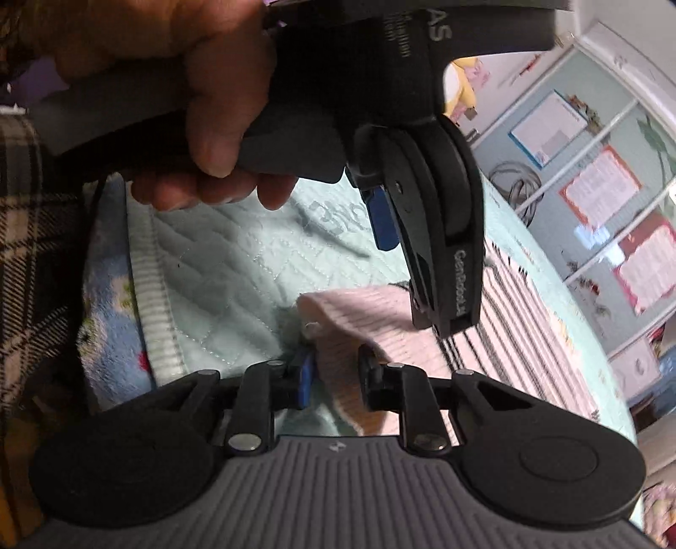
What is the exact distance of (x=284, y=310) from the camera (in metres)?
0.156

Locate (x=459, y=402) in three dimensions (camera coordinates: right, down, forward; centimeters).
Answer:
(3.4, 3.6, 8.1)

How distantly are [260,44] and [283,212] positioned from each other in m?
0.148

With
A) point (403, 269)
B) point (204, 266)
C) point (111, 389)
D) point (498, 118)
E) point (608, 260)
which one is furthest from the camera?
point (498, 118)

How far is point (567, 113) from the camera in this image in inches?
69.21

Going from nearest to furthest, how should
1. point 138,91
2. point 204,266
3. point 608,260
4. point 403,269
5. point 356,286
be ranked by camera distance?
point 138,91 → point 204,266 → point 356,286 → point 403,269 → point 608,260

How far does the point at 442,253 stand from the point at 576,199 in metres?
2.528

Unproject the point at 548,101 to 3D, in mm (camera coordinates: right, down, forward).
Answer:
(1699, -1411, 1850)

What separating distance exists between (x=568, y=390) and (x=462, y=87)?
1329 mm

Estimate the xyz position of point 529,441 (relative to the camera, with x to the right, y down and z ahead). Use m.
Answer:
(0.038, 0.033, 0.048)

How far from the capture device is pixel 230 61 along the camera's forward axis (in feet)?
0.195

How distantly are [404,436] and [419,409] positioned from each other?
0.013m

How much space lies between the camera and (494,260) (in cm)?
45.6

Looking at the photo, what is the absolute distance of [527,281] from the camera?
0.541m

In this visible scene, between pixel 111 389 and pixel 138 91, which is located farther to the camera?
pixel 111 389

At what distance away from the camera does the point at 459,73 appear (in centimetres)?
112.1

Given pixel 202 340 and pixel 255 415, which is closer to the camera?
pixel 255 415

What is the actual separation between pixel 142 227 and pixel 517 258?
782mm

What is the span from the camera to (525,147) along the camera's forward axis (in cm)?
206.2

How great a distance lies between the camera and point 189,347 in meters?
0.115

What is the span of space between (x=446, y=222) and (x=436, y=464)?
65mm

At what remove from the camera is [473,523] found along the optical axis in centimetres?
3.3
